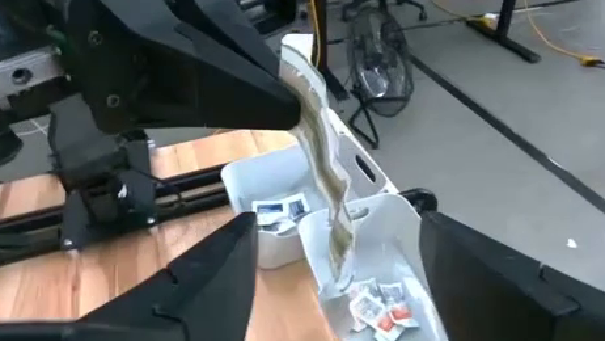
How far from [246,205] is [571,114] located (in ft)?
7.308

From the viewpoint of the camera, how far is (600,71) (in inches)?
100.58

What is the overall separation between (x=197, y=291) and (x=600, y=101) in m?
2.817

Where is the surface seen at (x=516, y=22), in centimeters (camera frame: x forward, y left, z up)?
(314.0, -161.7, 111.3)

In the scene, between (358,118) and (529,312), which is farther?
(358,118)

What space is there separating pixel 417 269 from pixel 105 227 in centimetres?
41.6

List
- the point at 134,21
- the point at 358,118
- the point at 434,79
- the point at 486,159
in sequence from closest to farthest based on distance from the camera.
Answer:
the point at 134,21, the point at 486,159, the point at 358,118, the point at 434,79

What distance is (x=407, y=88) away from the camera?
2244 mm

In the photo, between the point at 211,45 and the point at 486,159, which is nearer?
the point at 211,45

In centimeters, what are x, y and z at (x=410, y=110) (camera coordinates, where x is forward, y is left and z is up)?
(232.1, -59.3, 32.9)

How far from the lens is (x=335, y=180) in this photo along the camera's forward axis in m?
0.135

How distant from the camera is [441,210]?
174.3cm

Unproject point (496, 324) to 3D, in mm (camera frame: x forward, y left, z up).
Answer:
(73, -33, -26)

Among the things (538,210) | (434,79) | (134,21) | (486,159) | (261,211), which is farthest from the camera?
(434,79)

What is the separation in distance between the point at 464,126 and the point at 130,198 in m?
1.932

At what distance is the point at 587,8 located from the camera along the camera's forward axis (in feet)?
10.786

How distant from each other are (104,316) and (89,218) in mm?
590

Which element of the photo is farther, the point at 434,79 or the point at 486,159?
the point at 434,79

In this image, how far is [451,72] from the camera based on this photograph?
2.621 m

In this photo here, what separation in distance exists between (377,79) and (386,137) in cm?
30.5

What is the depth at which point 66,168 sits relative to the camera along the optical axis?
1.634ft

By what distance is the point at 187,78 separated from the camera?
143 mm

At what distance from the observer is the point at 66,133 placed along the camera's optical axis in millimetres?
500
